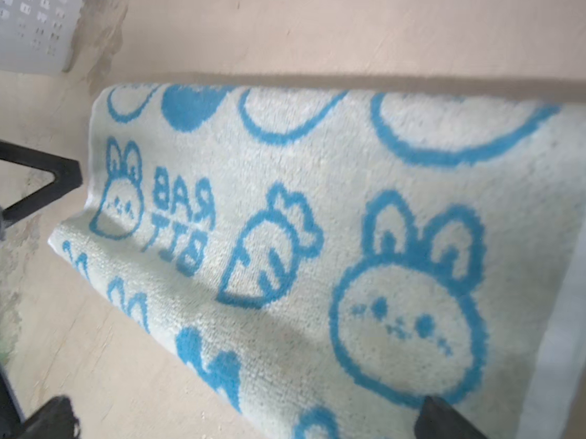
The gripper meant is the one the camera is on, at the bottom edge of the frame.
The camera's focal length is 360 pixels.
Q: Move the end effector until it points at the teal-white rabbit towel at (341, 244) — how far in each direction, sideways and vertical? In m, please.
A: right: 0.04 meters, up: 0.02 meters
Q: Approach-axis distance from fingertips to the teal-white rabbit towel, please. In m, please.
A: 0.05 meters
